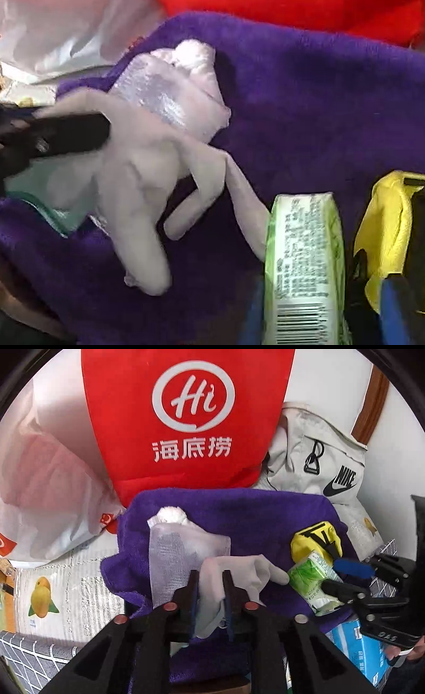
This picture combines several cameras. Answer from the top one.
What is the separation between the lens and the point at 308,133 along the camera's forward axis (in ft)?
0.695

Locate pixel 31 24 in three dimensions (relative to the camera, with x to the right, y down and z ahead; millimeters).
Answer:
(-174, -130, 304)

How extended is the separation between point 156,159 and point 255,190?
55mm

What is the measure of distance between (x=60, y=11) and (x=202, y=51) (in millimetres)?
153

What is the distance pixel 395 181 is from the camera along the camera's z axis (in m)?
0.146

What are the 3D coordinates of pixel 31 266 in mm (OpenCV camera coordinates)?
(-101, 47, 186)

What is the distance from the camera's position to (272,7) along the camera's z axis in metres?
0.251

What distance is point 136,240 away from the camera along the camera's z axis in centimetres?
17.3

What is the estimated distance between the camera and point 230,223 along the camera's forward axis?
0.636 feet

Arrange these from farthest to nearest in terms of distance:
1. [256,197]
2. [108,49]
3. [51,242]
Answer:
[108,49] → [51,242] → [256,197]

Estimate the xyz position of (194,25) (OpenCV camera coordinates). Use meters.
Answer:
(-0.019, -0.112, 0.280)

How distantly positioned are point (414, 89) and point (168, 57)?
166 millimetres

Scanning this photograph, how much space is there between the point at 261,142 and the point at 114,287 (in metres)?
0.116

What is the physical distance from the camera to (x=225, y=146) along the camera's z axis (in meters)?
0.220

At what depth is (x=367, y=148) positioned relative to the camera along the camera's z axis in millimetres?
191

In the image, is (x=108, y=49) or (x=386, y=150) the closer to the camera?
(x=386, y=150)

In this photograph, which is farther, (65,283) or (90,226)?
(90,226)

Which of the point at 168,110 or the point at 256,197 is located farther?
the point at 168,110

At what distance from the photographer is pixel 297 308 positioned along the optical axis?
103mm

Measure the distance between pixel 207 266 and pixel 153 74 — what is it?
133 millimetres

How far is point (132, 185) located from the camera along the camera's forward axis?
174 mm

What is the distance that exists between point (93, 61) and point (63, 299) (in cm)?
24.1

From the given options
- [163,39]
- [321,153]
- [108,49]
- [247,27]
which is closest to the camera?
[321,153]
